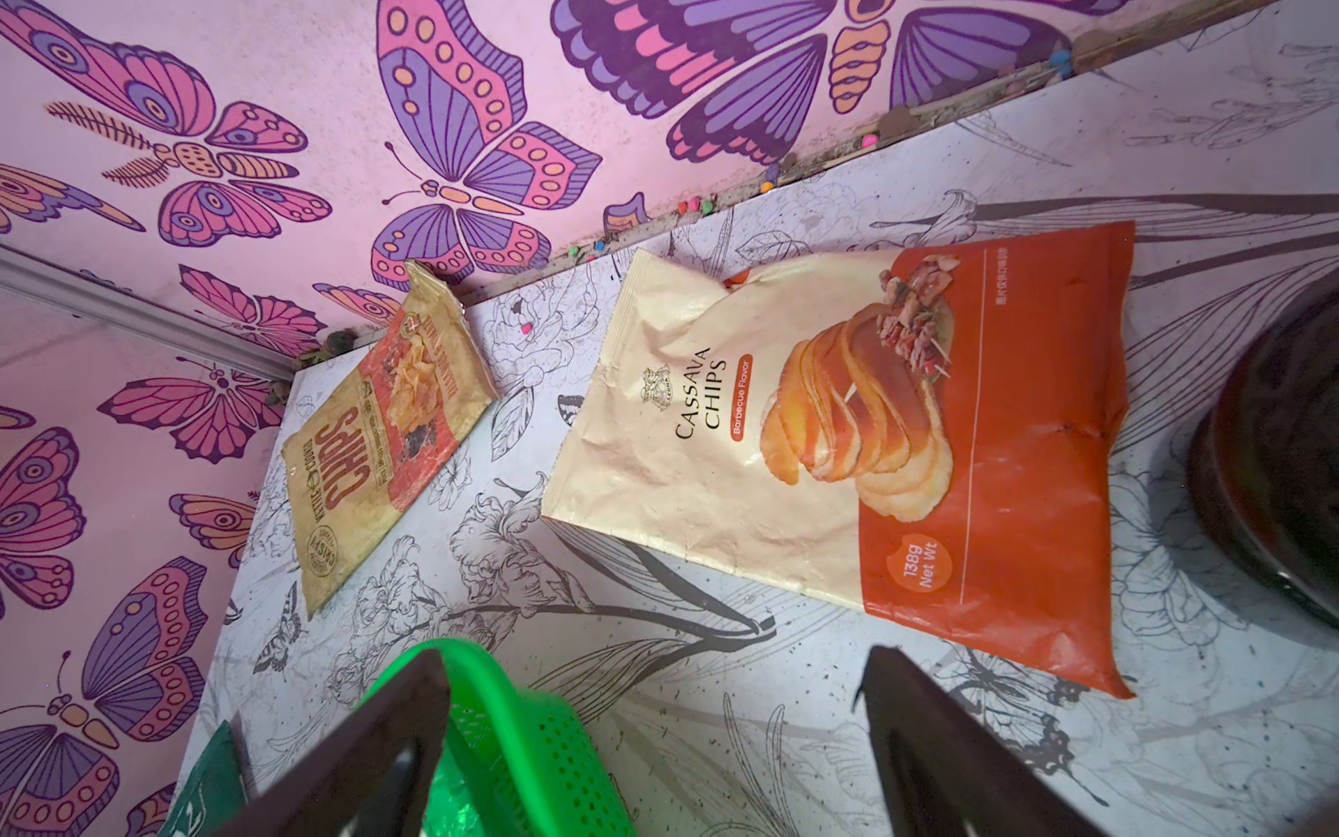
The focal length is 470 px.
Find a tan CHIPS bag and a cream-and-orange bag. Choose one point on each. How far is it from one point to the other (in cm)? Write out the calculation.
Tan CHIPS bag: at (365, 455), depth ≈ 47.3 cm
Cream-and-orange bag: at (848, 423), depth ≈ 25.5 cm
Offset in the image plane ≈ 39.9 cm
Depth offset = 47.3 - 25.5 = 21.8 cm
Straight-line distance = sqrt(offset in the image plane^2 + depth offset^2) = sqrt(39.9^2 + 21.8^2) = 45.5 cm
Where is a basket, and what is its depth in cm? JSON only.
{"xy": [523, 757], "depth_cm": 19.8}
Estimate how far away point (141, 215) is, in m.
0.442
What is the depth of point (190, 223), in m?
0.448
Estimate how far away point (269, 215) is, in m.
0.434
